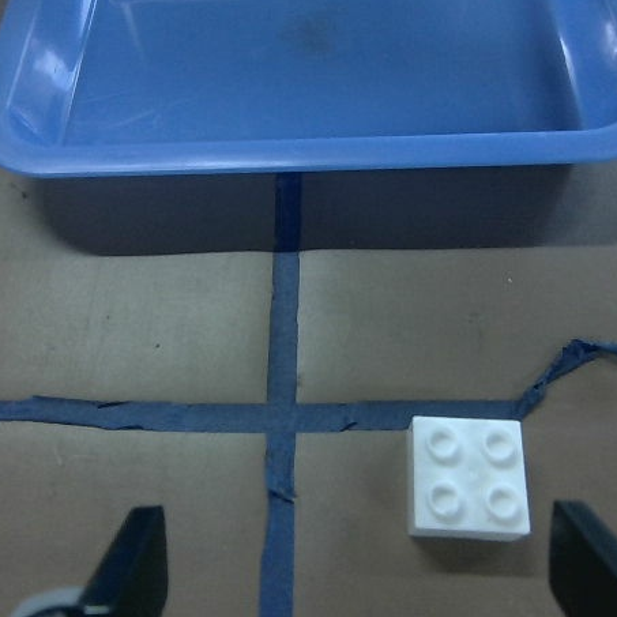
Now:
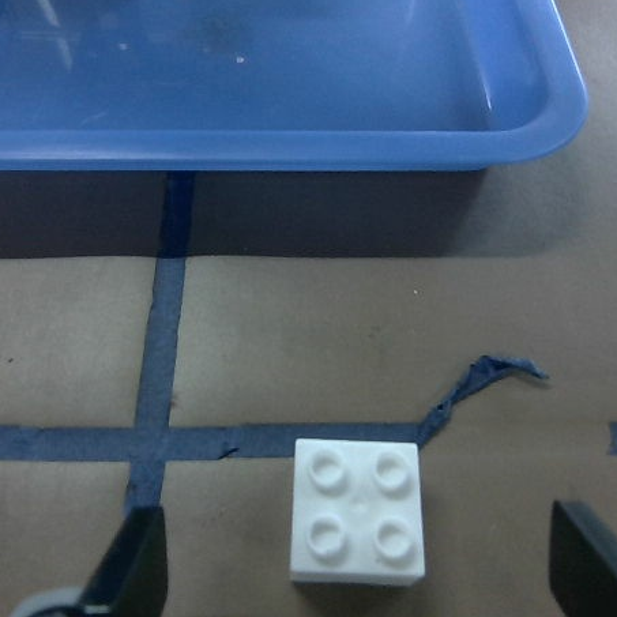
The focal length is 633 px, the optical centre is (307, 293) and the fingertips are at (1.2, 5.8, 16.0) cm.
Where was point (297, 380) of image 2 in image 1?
[405, 362]
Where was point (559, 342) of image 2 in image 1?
out of view
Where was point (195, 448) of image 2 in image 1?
[320, 422]
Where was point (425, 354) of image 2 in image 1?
[520, 338]
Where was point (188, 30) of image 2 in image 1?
[285, 31]
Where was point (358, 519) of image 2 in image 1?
[472, 485]
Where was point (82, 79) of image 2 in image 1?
[193, 89]
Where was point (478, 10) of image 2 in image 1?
[565, 6]
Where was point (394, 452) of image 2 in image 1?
[502, 429]
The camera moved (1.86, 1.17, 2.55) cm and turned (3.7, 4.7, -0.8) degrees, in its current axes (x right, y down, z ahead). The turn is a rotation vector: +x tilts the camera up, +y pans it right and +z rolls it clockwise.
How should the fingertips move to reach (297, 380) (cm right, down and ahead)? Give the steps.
In image 1: (405, 362)
Lens distortion: small
Without the rotation = (405, 362) rotated by (-3.7, -4.7, 0.8) degrees = (352, 404)
Parallax in x = 352 - 297 = 55 px
Pixels from centre = 352 - 307 = 45 px
Depth = (focal length * move right - pixels from centre * move ahead) / parallax = (633 * 1.86 - 45 * 2.55) / 55 = (1177.38 - 114.75) / 55 = 1062.63 / 55 = 19.3 cm
Right of the camera = (x - centre x) * depth / focal length = (297 - 307) * 19.3 / 633 = -0.3 cm
Down from the camera = (y - centre y) * depth / focal length = (380 - 293) * 19.3 / 633 = 2.7 cm
Offset = (right, down, depth) - fingertips = (-0.3, 2.7, 19.3) - (1.2, 5.8, 16.0) = (-1.5, -3.1, 3.3) cm
Between the fingers? no
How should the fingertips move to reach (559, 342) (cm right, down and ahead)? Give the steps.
In image 1: out of view, so can't triangulate
Estimated depth ≈ 20.4 cm
Right of the camera = (x - centre x) * depth / focal length = (559 - 307) * 20.4 / 633 = 8.1 cm
Down from the camera = (y - centre y) * depth / focal length = (342 - 293) * 20.4 / 633 = 1.6 cm
Offset = (right, down, depth) - fingertips = (8.1, 1.6, 20.4) - (1.2, 5.8, 16.0) = (6.9, -4.2, 4.4) cm
Between the fingers? no
